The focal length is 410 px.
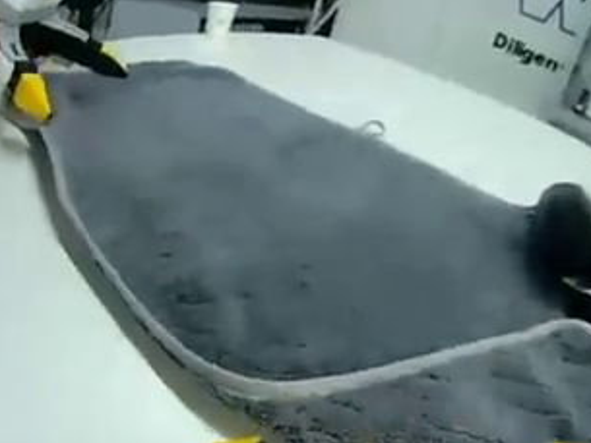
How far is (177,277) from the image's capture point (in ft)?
0.692

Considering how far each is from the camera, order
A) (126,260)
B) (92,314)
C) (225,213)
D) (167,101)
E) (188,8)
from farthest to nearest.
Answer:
(188,8) > (167,101) > (225,213) > (126,260) > (92,314)

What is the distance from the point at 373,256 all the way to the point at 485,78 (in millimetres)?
2659

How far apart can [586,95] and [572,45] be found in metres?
0.470

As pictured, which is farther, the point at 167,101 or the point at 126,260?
the point at 167,101

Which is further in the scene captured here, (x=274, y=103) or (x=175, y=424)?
(x=274, y=103)

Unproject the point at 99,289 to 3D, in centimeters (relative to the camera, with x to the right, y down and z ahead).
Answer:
(-10.5, 3.2, 19.8)

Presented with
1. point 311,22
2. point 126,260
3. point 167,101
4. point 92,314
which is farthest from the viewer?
point 311,22

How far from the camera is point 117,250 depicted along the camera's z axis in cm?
22.0

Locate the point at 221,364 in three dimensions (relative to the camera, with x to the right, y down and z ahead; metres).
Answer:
(-0.033, 0.060, 0.167)

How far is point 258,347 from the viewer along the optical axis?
0.589ft

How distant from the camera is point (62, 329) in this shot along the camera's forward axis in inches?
6.72

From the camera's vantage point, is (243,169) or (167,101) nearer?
(243,169)

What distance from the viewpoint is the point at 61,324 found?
173 mm

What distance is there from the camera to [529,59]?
7.173 ft

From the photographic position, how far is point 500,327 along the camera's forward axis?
0.209m

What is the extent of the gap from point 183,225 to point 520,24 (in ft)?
8.944

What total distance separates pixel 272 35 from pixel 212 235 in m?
1.001

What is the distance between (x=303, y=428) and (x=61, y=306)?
0.441ft

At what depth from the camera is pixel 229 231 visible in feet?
0.830

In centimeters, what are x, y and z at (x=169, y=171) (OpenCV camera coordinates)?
(-9.8, -3.9, 30.4)

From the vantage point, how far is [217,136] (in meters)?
0.369

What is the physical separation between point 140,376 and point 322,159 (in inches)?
10.08
